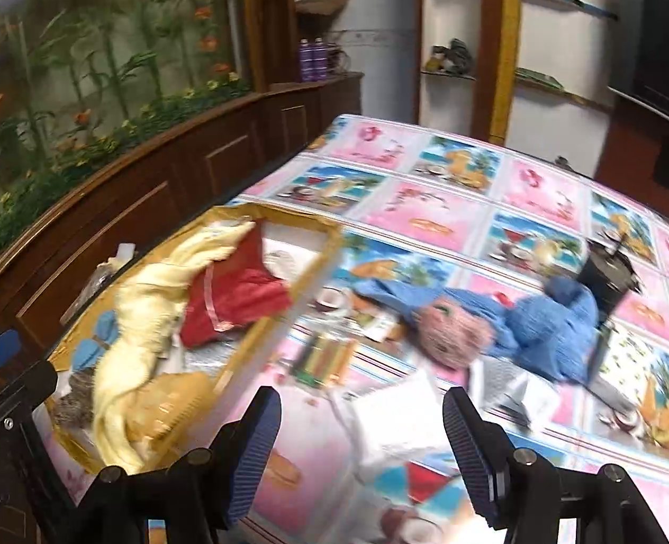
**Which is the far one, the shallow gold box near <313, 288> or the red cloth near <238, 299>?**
The shallow gold box

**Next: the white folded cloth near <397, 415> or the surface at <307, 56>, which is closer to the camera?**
The white folded cloth near <397, 415>

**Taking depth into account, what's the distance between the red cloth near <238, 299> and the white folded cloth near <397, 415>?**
About 13.2 cm

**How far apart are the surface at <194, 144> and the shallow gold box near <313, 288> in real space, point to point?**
About 103.2 cm

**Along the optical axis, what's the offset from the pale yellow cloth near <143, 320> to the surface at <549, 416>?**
About -3.7 cm

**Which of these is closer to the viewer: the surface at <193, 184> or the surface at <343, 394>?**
The surface at <343, 394>

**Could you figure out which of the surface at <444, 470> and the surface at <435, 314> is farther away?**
The surface at <435, 314>

